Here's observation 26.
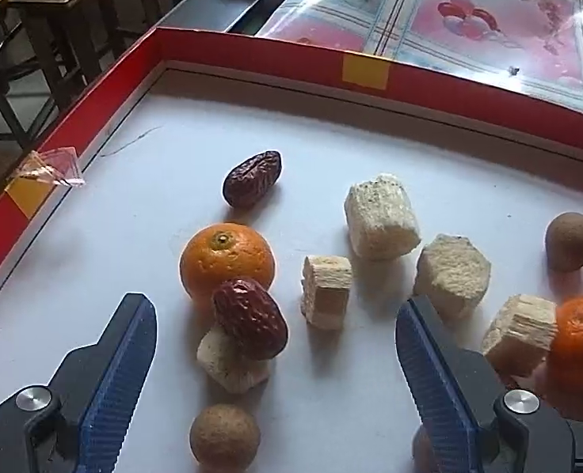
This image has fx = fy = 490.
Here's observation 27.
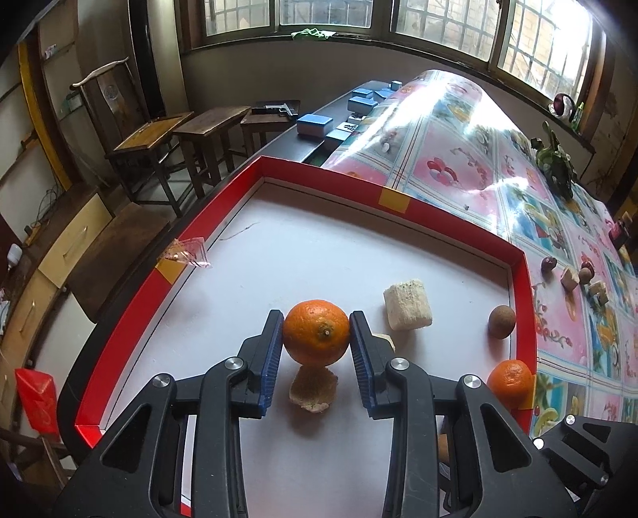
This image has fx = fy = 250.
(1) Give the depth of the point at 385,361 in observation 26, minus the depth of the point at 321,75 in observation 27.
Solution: -88.7 cm
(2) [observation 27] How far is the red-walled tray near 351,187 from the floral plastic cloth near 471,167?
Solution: Approximately 21.0 cm
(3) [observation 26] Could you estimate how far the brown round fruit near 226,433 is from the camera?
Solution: Approximately 13.8 cm
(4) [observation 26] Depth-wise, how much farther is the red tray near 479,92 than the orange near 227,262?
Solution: Approximately 6.5 cm
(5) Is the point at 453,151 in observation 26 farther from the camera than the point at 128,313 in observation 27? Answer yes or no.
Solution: Yes
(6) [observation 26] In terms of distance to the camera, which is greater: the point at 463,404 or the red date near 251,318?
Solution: The red date near 251,318
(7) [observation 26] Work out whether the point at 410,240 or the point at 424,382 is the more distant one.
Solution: The point at 410,240
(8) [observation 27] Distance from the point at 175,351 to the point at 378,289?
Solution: Approximately 14.1 cm
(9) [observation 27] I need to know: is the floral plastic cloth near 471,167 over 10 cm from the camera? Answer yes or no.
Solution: Yes
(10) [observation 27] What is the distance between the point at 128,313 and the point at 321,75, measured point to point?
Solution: Approximately 140.9 cm
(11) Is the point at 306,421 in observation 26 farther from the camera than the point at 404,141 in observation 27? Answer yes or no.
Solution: No
